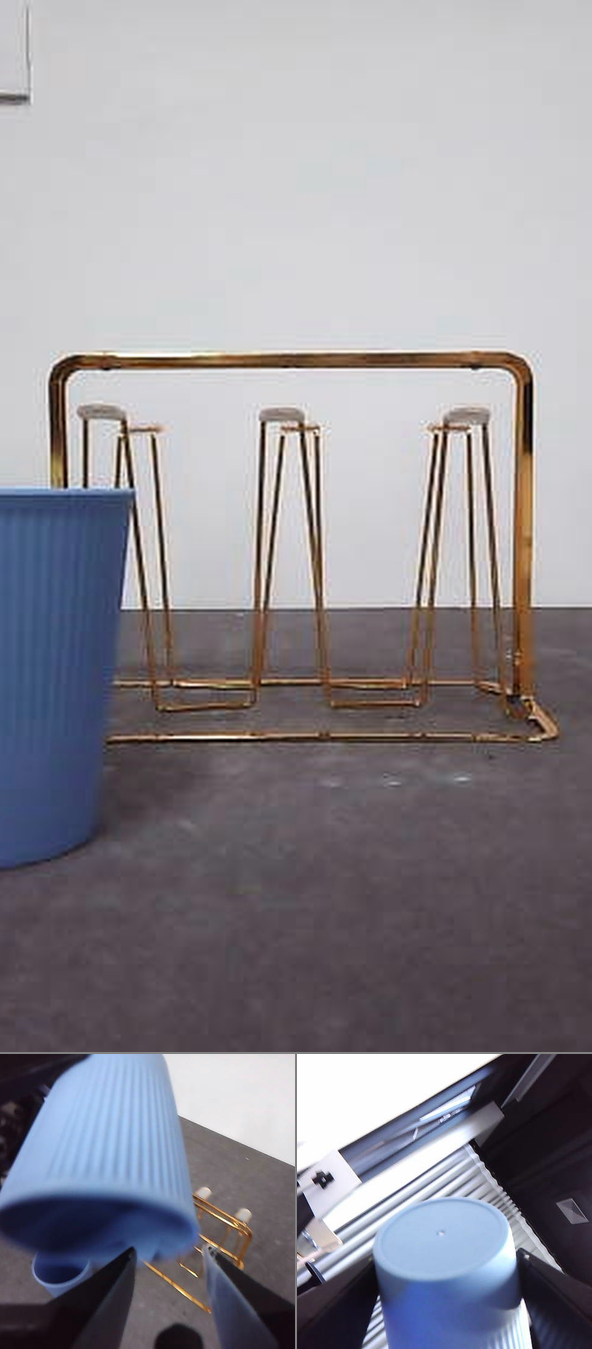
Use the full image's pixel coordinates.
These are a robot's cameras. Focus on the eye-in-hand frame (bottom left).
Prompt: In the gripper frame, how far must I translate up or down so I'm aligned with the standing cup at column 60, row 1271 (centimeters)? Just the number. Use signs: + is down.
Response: +20.9

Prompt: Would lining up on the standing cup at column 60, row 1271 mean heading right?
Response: Nope

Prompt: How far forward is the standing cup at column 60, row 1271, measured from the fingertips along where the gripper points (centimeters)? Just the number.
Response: 27.8

